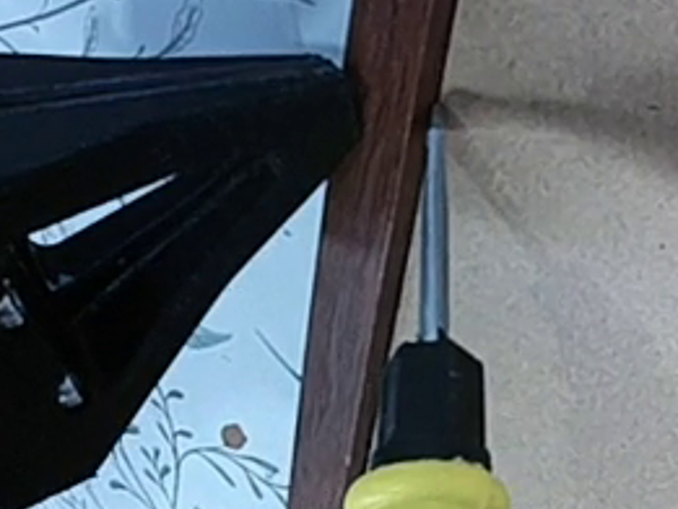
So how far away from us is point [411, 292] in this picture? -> Measured from the camera, point [411, 292] is 16.5 cm away.
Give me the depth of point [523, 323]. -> Seen from the camera, point [523, 323] lies at a depth of 15.1 cm.
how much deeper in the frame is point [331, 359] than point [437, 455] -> Point [331, 359] sits deeper in the scene than point [437, 455], by 8.2 cm.
